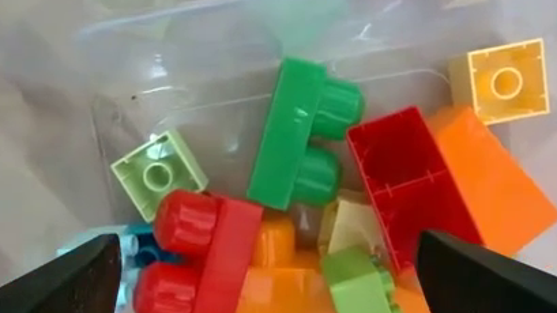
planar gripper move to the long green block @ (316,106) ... Right: 2.3 cm and up: 2.0 cm.
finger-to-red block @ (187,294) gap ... 8.9 cm.
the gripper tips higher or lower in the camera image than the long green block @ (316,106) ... Lower.
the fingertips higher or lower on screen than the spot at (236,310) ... Higher.
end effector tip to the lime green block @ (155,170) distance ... 11.3 cm.
